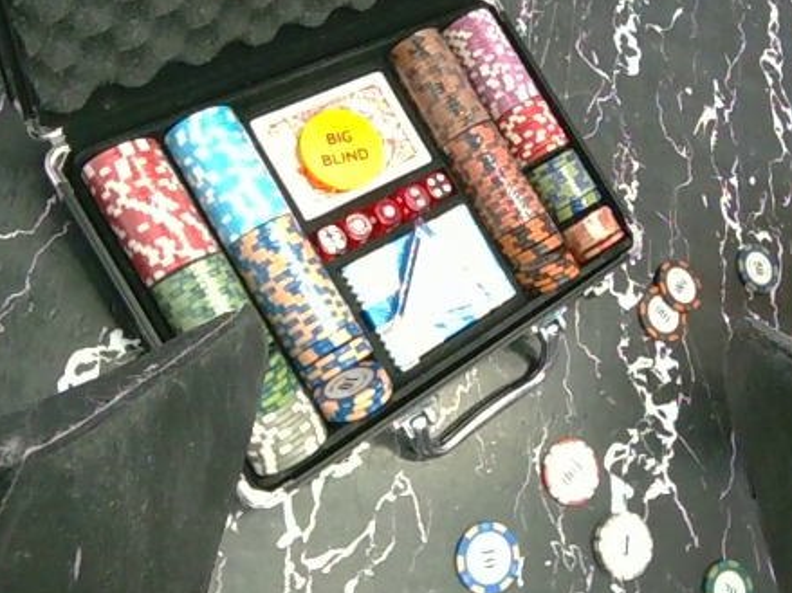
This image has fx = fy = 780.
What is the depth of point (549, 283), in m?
0.475
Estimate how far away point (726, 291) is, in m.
0.595
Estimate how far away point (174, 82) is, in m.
0.406
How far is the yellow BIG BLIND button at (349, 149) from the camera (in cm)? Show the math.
Physical size ≈ 4.9 cm
Edges: (298, 149), (383, 149)
Apparent size = 383 - 298 = 85 px
Distance = focal length · physical size / apparent size = 780 · 4.9 / 85 = 45.0 cm
